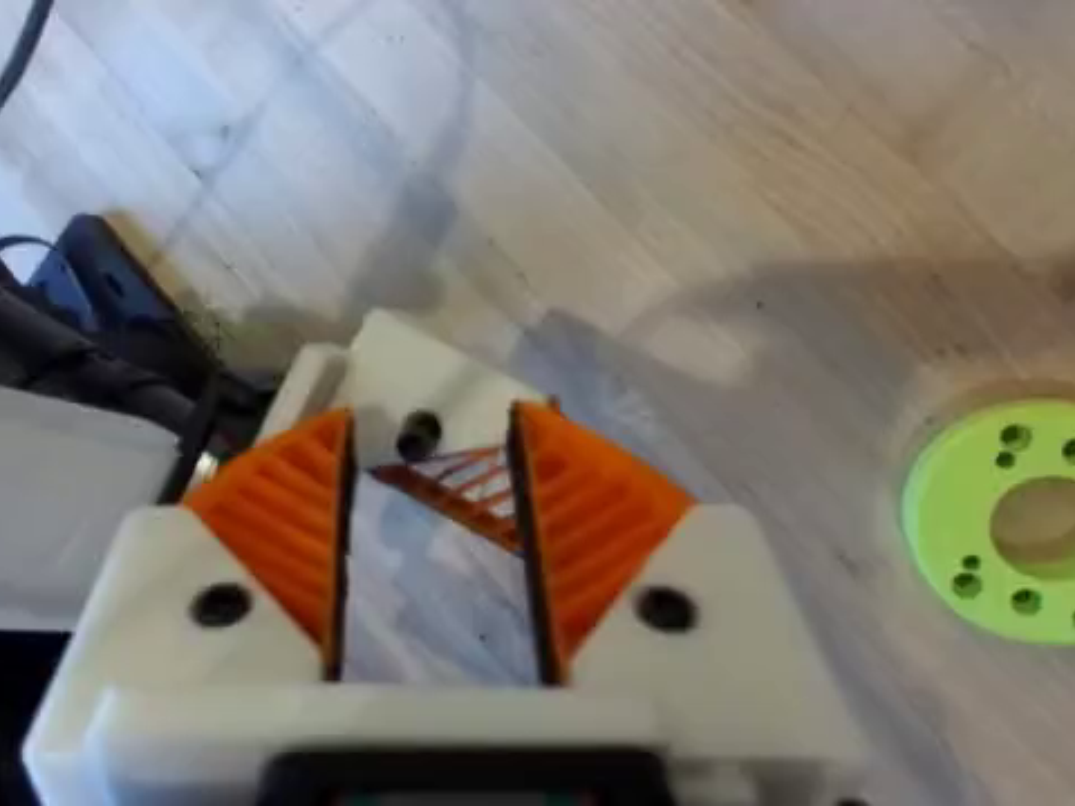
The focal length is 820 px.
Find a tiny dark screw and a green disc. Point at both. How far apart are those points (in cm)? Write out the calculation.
Tiny dark screw: pixel (668, 614), depth ≈ 12.2 cm
Green disc: pixel (1055, 601), depth ≈ 29.3 cm
Offset across the image ≈ 19.4 cm
Depth offset = 29.3 - 12.2 = 17.1 cm
Total distance = √(offset across the image² + depth offset²) = √(19.4² + 17.1²) = 25.9 cm
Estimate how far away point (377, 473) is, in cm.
21.0
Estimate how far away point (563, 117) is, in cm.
35.4
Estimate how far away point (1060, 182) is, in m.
0.293
